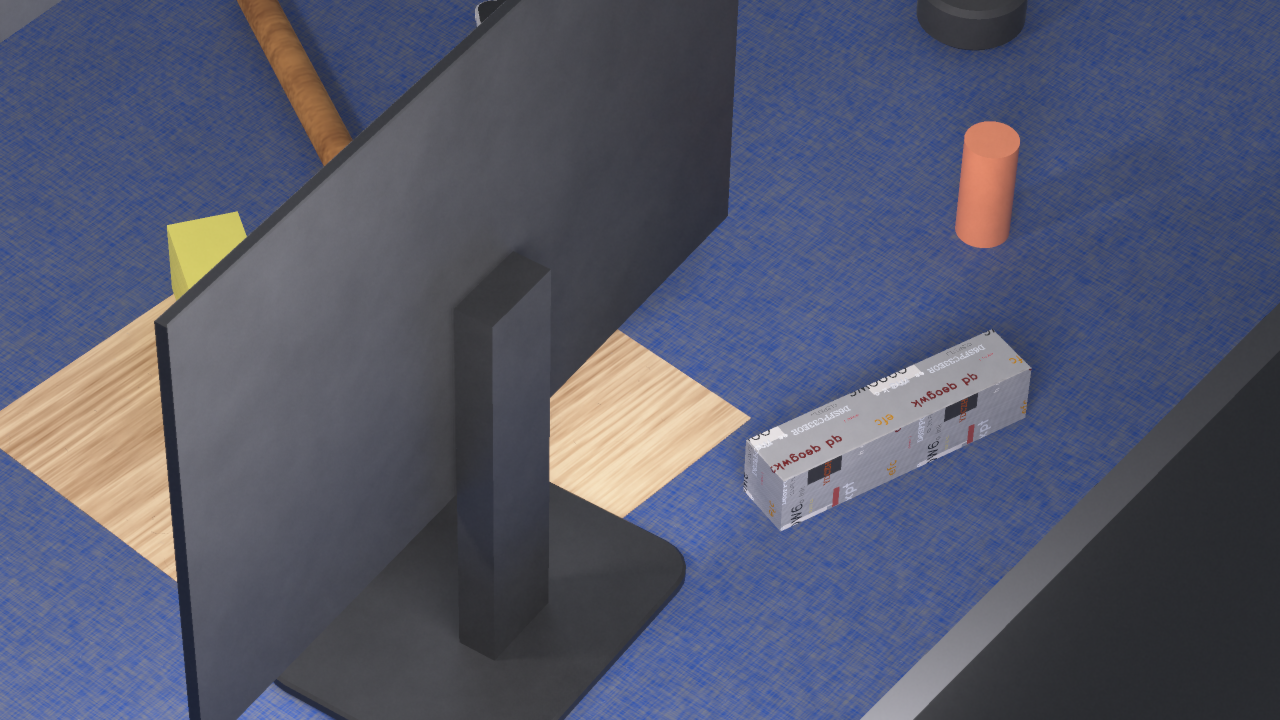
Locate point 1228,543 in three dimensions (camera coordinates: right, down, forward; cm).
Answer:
(32.8, 10.2, 225.5)

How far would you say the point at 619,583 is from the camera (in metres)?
2.390

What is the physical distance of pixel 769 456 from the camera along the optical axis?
7.935 ft

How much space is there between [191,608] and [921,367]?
0.594 metres

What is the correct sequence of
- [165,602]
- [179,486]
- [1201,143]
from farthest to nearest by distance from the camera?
[1201,143], [165,602], [179,486]

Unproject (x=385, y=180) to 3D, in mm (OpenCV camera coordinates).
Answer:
(-128, -90, 2039)

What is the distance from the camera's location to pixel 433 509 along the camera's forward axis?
2.252 metres

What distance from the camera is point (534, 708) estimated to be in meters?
2.320

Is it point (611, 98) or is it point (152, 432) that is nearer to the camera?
point (611, 98)

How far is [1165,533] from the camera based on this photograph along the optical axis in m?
2.159

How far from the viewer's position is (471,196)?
213.0 centimetres

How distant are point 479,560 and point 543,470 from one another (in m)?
0.063

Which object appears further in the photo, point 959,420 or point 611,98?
point 959,420

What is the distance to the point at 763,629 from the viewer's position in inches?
93.75

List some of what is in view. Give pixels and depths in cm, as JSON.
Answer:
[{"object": "cylinder", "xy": [987, 184], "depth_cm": 257.9}]

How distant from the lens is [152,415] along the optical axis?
2.494 meters

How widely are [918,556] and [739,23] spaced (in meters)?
0.502

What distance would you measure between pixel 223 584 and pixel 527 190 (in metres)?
0.280
